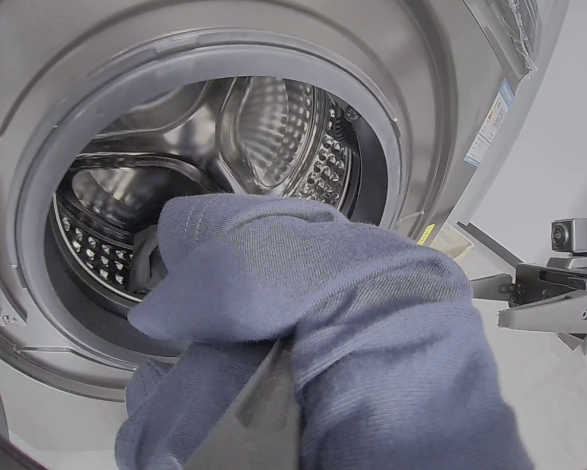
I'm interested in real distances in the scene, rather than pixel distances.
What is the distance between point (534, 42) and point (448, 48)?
188mm

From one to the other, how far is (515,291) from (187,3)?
13.36 inches

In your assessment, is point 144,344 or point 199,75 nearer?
point 199,75

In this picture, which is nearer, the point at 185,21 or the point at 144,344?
the point at 185,21

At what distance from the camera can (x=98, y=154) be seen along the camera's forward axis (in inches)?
13.61

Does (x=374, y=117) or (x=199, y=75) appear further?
(x=374, y=117)

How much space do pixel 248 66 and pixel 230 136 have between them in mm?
331

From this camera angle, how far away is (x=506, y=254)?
1926 mm

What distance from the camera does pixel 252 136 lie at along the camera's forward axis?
457mm

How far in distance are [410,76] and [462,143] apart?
12.9 centimetres

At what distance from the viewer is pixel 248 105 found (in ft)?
1.351

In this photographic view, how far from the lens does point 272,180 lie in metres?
0.558

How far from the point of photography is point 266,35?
0.350ft

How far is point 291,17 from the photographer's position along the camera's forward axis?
10.7 cm

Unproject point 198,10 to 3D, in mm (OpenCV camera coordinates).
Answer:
(-46, -98, 90)

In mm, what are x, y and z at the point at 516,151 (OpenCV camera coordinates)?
(1913, -647, 1734)

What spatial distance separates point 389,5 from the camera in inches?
4.63

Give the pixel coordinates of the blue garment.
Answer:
(356,338)
